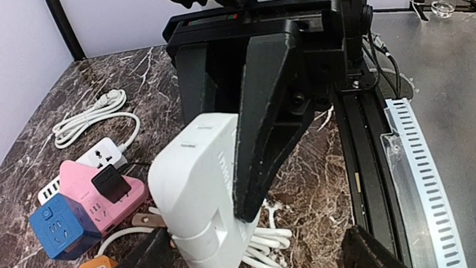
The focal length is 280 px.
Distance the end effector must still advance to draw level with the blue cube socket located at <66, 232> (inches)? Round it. 3 inches
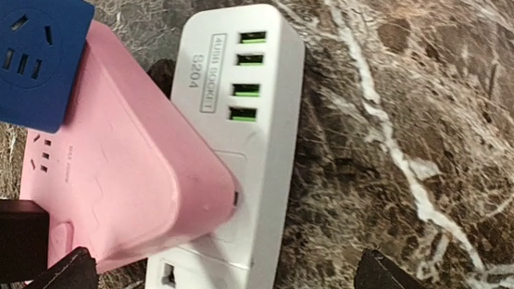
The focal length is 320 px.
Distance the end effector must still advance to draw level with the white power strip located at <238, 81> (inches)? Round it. 2 inches
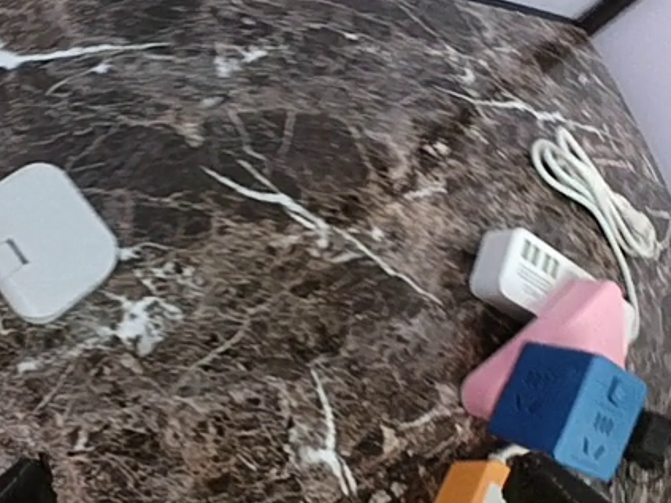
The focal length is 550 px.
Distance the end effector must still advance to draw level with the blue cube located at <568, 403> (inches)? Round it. 4 inches
